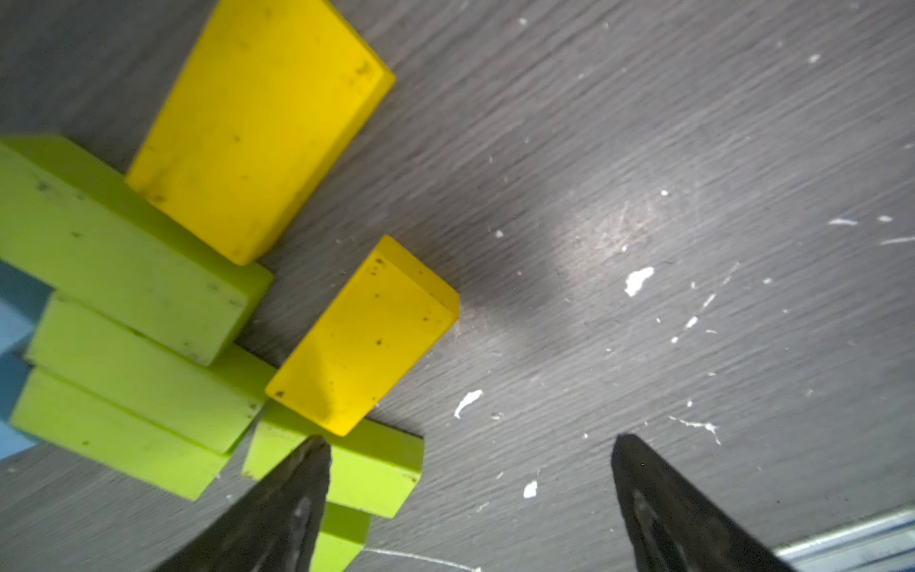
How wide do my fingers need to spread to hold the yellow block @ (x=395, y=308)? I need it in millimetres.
That'd be about 29 millimetres.
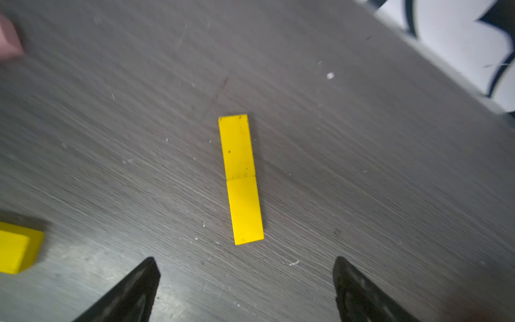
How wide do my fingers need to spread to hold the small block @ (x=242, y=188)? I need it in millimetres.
That'd be about 29 millimetres.
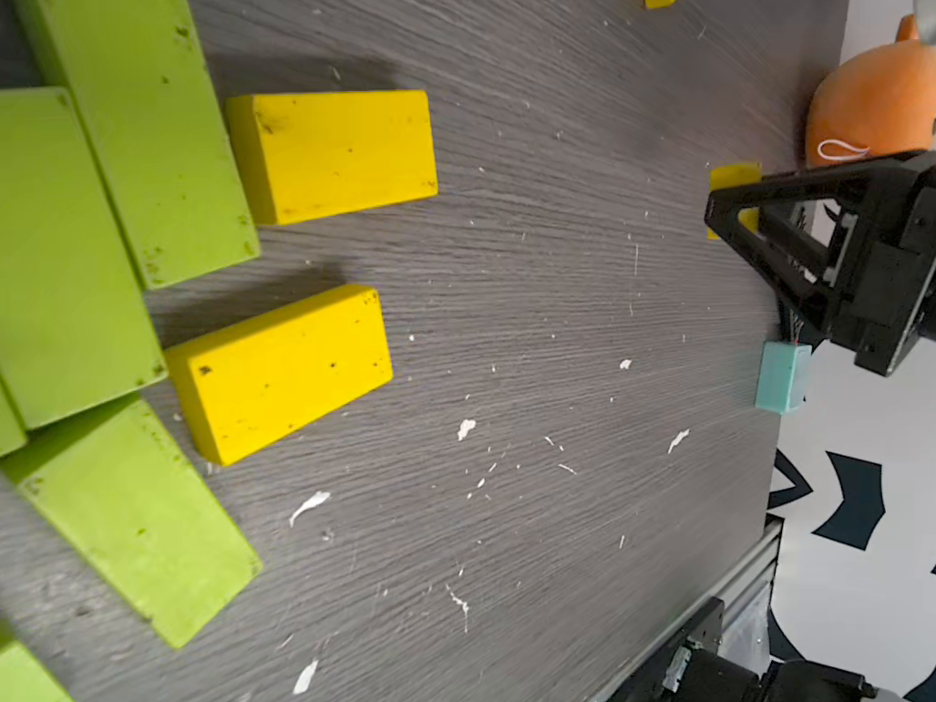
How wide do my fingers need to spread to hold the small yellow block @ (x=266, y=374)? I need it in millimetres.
That'd be about 32 millimetres.
